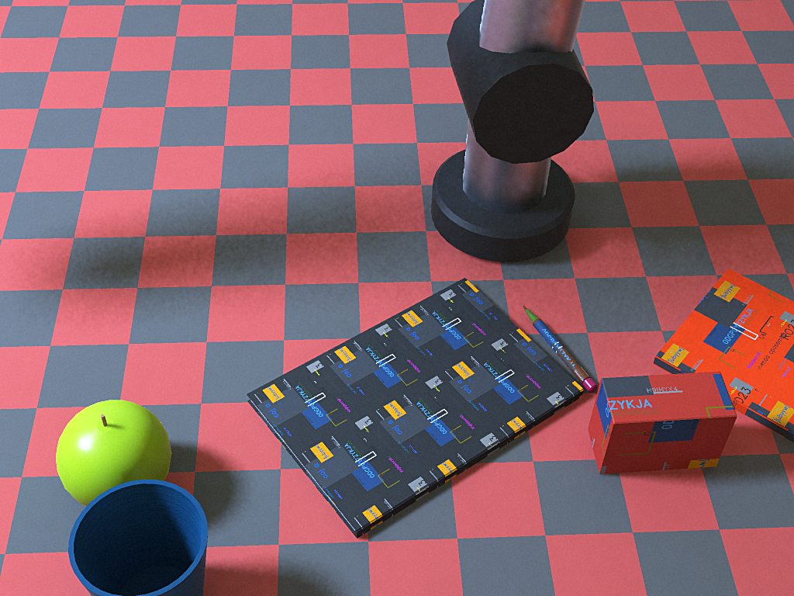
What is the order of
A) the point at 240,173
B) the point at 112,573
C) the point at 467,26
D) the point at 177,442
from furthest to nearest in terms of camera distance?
the point at 240,173
the point at 467,26
the point at 177,442
the point at 112,573

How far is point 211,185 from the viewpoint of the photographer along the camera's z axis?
959mm

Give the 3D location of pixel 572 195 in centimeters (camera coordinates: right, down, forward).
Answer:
(14.9, -8.7, 91.1)

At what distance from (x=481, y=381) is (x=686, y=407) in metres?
0.15

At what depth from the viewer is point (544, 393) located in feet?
2.61

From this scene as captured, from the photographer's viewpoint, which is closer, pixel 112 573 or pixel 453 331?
pixel 112 573

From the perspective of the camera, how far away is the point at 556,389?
800 mm

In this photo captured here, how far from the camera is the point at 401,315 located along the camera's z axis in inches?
33.32

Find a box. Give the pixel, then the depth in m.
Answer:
(661,422), 0.720 m

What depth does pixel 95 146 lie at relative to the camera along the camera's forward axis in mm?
992

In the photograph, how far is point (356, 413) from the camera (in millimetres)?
780

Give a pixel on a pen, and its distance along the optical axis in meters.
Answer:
[562, 352], 0.826 meters

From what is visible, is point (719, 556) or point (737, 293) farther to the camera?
point (737, 293)

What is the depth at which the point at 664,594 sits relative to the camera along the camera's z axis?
2.292 feet

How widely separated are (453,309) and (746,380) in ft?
0.75

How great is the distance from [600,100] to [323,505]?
1.729ft

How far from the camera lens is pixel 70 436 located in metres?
0.70

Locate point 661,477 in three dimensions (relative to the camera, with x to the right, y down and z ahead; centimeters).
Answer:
(18.6, 12.7, 76.0)

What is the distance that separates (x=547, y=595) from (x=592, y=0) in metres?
0.72
